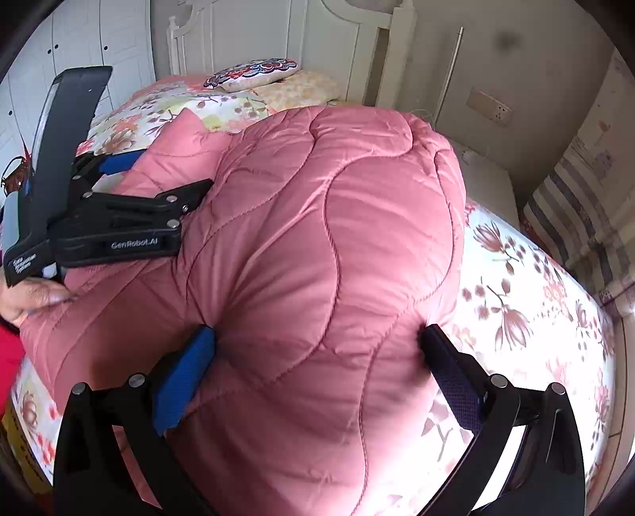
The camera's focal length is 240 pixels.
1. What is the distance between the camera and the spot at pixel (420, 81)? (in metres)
0.665 m
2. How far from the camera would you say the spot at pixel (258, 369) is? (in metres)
0.086 m
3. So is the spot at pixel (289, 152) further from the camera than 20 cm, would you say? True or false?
false
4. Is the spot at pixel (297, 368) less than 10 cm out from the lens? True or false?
true
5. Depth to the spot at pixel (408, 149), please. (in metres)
0.133 m
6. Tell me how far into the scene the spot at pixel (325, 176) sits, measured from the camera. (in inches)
4.6 in
